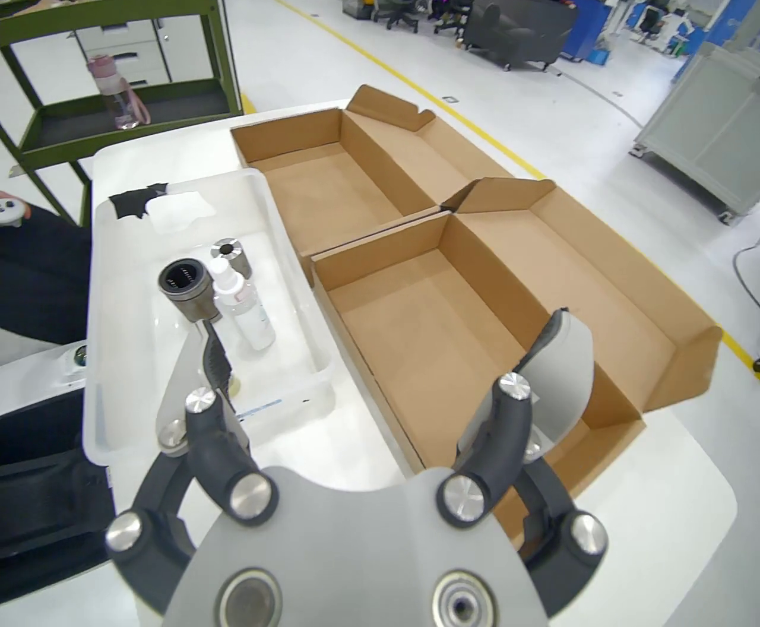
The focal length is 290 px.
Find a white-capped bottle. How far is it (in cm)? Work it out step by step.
Position in the image: (236, 299)
Edge pixels: (221, 312), (257, 294)
Apparent size = √((257 − 221)² + (312 − 294)²) = 40 px
Actual size ≈ 3.6 cm
Depth = focal length × actual size / apparent size = 290 × 3.6 / 40 = 26.1 cm
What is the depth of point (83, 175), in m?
1.015
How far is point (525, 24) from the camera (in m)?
2.382
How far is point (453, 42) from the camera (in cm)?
310.6
